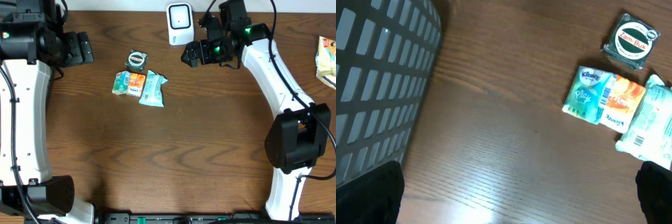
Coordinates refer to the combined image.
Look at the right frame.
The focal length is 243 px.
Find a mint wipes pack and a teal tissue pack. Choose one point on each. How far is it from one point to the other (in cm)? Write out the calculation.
Mint wipes pack: at (652, 123), depth ≈ 34.9 cm
Teal tissue pack: at (585, 93), depth ≈ 34.3 cm
Difference across the image ≈ 10.9 cm
Depth difference = 34.9 − 34.3 = 0.6 cm
Total distance = √(difference across the image² + depth difference²) = √(10.9² + 0.6²) = 10.9 cm
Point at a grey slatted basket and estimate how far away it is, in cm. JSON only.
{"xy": [345, 75], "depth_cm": 17.0}
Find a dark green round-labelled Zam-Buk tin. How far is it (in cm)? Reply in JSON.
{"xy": [632, 39], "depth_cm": 35.9}
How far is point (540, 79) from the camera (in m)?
0.38
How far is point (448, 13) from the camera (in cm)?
39.0
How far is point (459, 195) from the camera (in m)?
0.38
